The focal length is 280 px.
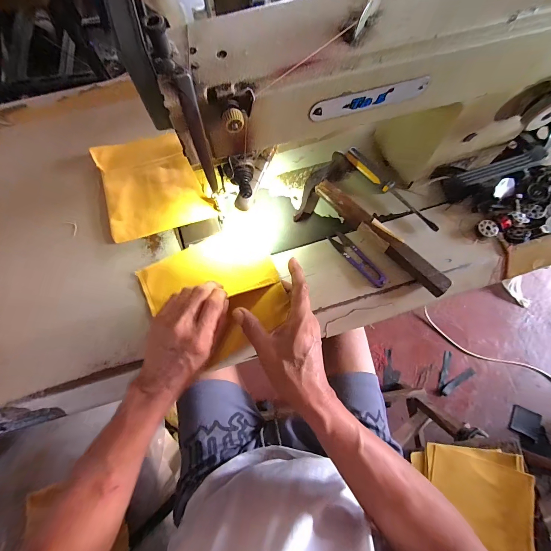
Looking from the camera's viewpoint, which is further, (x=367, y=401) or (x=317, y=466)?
(x=367, y=401)

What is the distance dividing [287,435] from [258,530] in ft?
0.691

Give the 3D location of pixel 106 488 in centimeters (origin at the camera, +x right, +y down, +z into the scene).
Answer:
(-17.2, 21.6, 28.6)

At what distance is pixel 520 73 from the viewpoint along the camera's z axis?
271 millimetres

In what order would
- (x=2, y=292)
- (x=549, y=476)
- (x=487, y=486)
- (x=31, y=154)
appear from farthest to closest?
1. (x=549, y=476)
2. (x=487, y=486)
3. (x=31, y=154)
4. (x=2, y=292)

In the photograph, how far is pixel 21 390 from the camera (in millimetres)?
350

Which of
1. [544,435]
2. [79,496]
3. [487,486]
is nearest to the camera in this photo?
[79,496]

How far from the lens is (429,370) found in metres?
1.092

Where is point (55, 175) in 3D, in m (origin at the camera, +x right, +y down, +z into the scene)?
(-0.351, -0.160, 0.448)

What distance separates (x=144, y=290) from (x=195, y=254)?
8.3 cm

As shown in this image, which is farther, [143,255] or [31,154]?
[31,154]

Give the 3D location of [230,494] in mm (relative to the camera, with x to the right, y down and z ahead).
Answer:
(-59, 283, 367)

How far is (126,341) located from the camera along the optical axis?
37.0 centimetres

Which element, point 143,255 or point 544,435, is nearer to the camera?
point 143,255

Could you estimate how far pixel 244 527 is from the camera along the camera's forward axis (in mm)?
295

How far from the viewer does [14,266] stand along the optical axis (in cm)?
39.3

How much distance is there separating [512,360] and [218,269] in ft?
4.177

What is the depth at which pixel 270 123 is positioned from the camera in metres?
0.242

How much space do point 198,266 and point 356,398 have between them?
35.2 centimetres

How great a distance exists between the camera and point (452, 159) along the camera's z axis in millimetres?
385

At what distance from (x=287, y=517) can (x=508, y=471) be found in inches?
21.76

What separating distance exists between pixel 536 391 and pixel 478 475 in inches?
30.52

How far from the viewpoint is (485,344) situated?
3.652 ft
